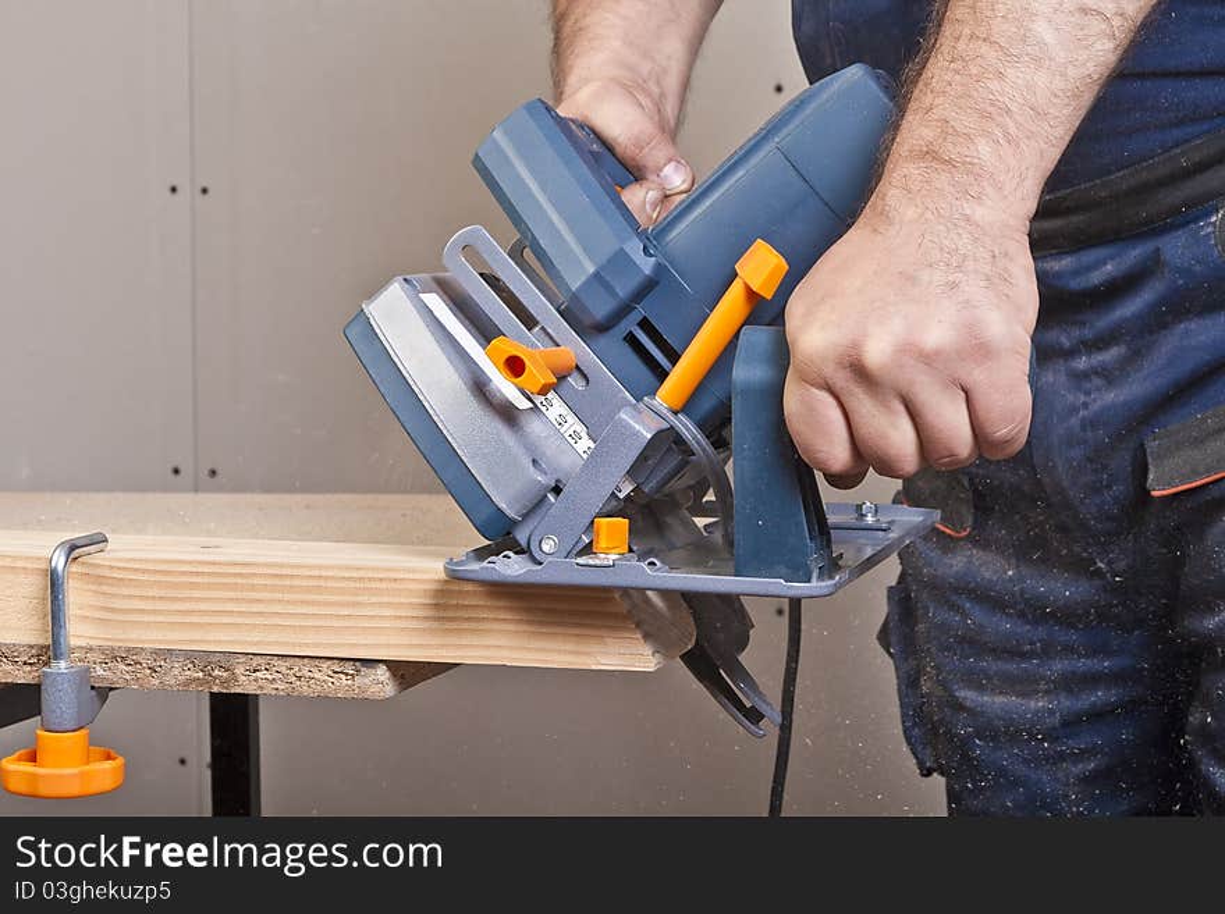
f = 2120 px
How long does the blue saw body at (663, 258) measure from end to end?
0.299 m
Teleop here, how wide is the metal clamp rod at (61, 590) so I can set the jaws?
0.009 m
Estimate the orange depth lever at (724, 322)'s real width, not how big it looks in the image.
0.016 m
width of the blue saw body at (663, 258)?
0.195 m
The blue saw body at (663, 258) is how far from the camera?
1.090 m
